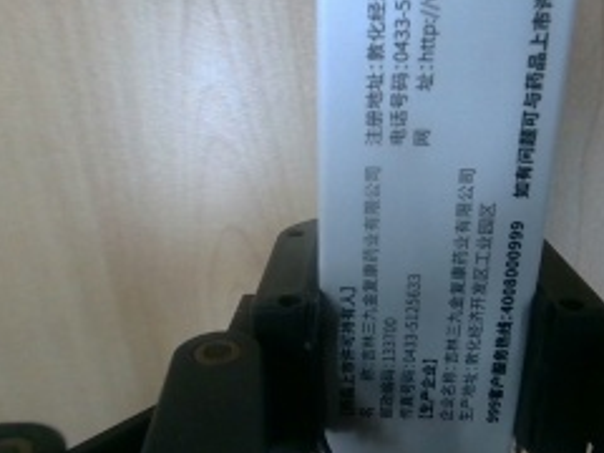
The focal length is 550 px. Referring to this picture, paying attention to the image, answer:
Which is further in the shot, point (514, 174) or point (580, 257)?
point (580, 257)

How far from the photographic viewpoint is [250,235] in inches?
7.30

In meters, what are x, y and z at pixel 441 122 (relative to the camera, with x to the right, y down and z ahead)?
(0.018, -0.013, 0.069)

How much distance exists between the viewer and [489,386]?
0.08m

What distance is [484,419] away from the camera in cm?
8.1

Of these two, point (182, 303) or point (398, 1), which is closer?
point (398, 1)

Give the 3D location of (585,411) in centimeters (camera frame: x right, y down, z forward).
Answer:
(4.1, 2.7, 7.4)

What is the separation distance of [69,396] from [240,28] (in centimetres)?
15.8

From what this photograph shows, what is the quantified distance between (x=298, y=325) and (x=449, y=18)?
4.4 centimetres

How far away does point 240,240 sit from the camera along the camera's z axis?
186mm

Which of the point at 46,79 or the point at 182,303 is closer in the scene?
the point at 46,79

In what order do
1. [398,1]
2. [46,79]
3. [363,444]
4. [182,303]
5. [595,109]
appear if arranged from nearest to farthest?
[398,1] < [363,444] < [595,109] < [46,79] < [182,303]

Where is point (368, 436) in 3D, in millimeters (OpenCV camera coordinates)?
(11, 33, 85)

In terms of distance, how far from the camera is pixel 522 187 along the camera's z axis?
0.230ft

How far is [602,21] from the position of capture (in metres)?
0.14

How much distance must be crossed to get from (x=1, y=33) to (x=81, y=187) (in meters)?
0.05

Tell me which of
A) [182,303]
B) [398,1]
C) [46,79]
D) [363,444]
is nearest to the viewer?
[398,1]

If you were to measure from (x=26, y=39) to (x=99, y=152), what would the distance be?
3.8cm

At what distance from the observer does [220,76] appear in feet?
0.55

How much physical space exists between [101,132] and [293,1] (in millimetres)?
73

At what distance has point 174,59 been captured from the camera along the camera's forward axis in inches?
6.62

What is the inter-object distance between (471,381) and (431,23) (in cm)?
5.1

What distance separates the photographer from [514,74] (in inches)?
2.60
